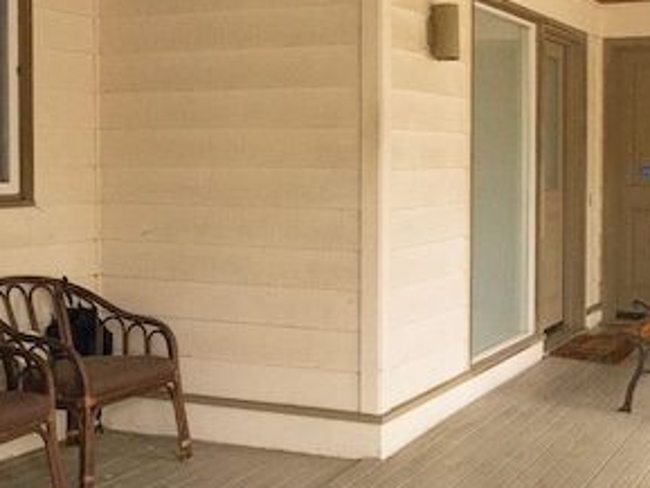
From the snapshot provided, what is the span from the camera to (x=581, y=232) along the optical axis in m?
6.84

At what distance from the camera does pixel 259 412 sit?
15.2 ft

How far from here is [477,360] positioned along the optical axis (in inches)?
212

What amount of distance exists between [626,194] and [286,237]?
3.81 meters

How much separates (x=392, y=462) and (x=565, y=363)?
88.2 inches

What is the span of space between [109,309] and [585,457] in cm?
227

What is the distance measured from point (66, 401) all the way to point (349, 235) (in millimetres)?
1329

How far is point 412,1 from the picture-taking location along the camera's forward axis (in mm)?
4446

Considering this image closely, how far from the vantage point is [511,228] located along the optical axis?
233 inches

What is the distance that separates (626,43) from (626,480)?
415cm

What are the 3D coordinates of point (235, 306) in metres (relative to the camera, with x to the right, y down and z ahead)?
(-0.41, 0.29, 4.67)

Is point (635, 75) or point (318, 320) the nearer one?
point (318, 320)

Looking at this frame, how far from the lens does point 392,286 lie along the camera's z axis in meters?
4.37

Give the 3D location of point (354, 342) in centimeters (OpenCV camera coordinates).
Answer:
(14, 44, 436)

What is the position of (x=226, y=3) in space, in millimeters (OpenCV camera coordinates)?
(-456, -1130, 4587)

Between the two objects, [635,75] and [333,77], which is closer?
[333,77]

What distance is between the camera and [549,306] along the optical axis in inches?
261

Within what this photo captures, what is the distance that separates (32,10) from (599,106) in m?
4.24

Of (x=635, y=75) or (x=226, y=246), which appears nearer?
(x=226, y=246)

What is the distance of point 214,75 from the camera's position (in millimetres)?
4649

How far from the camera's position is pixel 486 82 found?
214 inches
